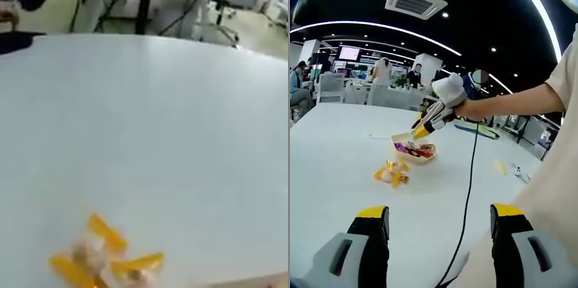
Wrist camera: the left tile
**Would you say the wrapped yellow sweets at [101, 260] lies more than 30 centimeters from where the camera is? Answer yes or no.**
no

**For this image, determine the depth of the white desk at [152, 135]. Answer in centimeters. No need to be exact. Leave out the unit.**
37

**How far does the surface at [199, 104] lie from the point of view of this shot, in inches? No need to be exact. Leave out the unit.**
17

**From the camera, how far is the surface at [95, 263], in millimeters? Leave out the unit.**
221

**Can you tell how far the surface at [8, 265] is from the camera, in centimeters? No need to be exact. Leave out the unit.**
22

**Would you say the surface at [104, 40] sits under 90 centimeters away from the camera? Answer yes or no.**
yes

